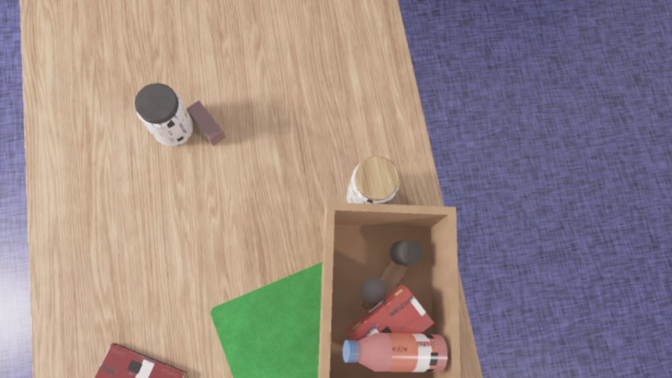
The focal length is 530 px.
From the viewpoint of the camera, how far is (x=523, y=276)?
1.663 meters

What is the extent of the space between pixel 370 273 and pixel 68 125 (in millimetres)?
586

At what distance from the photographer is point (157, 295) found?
0.882 meters

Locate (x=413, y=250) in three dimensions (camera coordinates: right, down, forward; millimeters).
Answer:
(125, 99, 864)

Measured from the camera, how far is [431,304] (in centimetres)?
90.0

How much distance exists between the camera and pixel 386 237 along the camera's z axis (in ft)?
3.029

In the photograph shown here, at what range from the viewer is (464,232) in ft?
5.536

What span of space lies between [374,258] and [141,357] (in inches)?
15.88

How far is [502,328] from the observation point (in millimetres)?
1620

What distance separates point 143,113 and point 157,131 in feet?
0.138

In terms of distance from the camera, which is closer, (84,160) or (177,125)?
(177,125)

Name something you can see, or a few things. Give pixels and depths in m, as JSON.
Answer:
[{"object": "block", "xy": [205, 122], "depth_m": 0.921}, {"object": "box", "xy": [391, 317], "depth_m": 0.795}, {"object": "cylinder", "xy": [406, 252], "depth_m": 0.857}, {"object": "jar", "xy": [164, 114], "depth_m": 0.836}]

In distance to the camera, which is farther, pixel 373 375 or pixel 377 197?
pixel 373 375

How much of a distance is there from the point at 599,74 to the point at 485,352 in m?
1.044

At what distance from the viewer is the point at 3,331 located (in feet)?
5.057

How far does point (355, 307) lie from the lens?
2.925ft

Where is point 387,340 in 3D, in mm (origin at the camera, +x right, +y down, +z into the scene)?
(73, 213, 748)
